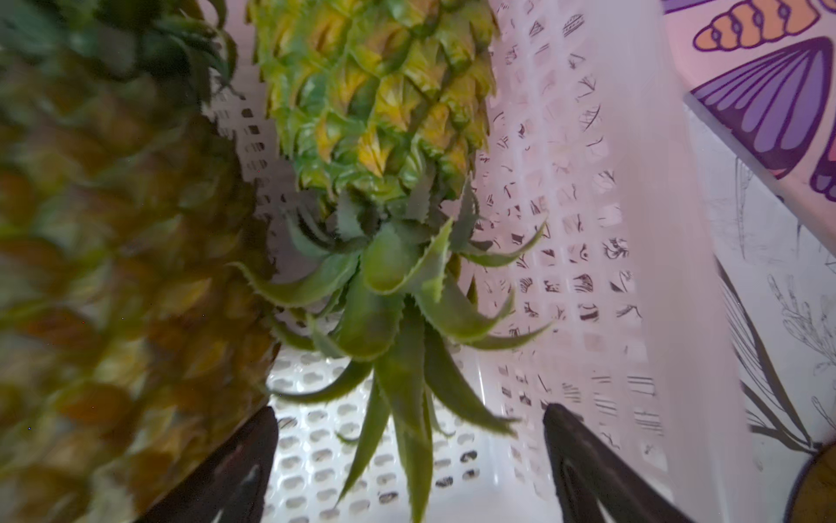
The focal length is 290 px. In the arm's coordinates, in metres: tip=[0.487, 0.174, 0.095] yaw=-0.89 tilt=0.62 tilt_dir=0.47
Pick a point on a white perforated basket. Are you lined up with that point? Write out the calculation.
White perforated basket: at (588, 162)
Where the gripper would land if it went straight down: (412, 424)
Error right in the picture ≈ 0.060 m
Error up in the picture ≈ 0.082 m
Picture right, in the arm's axes = (cos(yaw), sin(yaw)) = (cos(-0.89), sin(-0.89)) = (0.629, -0.777)
Picture up, in the arm's axes = (-sin(yaw), cos(yaw)) = (0.777, 0.629)
Move = error right × picture right + error up × picture up = 0.060 × (0.629, -0.777) + 0.082 × (0.777, 0.629) = (0.101, 0.005) m
Goal = tip + move = (0.487, 0.174) + (0.101, 0.005) = (0.588, 0.179) m
Length of the move = √(0.101² + 0.005²) = 0.101 m
Lined up (within 0.02 m)? 0.101 ≥ 0.02, so no
